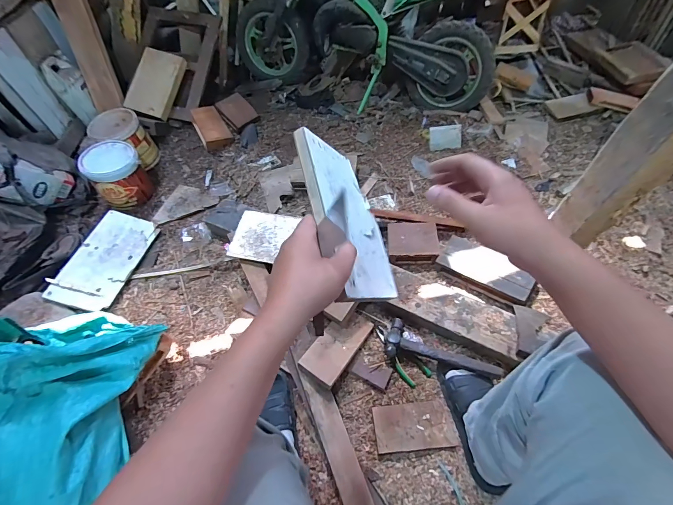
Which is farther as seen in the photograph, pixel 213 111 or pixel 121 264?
pixel 213 111

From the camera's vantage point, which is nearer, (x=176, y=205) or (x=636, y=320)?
(x=636, y=320)

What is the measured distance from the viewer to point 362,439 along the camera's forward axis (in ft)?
2.524

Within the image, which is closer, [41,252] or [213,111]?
[41,252]

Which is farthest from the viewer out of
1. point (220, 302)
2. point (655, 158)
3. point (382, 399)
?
point (220, 302)

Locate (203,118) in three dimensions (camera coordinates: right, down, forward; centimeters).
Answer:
(-56.0, -56.5, 139.0)

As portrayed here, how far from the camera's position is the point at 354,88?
1.642m

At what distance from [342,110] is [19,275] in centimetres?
137.9

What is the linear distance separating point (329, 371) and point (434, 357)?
26.4cm

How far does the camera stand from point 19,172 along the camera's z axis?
3.461 ft

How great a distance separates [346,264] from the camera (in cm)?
35.0

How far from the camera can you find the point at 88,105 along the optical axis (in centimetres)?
137.5

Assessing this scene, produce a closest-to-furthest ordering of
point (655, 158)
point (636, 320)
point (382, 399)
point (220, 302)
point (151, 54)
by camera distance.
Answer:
point (636, 320), point (655, 158), point (382, 399), point (220, 302), point (151, 54)

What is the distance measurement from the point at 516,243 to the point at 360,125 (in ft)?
4.128

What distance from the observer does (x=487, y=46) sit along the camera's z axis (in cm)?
132.0

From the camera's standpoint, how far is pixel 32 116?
4.115 feet

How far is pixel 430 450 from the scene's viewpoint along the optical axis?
0.746m

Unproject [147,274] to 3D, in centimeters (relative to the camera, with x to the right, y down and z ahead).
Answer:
(-62.3, 7.1, 108.5)

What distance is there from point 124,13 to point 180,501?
1.865 metres

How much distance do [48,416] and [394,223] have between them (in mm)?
928

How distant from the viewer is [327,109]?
155.9cm

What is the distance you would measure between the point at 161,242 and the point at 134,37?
1.022 metres

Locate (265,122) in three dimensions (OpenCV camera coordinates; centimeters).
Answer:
(-31.4, -57.6, 145.7)
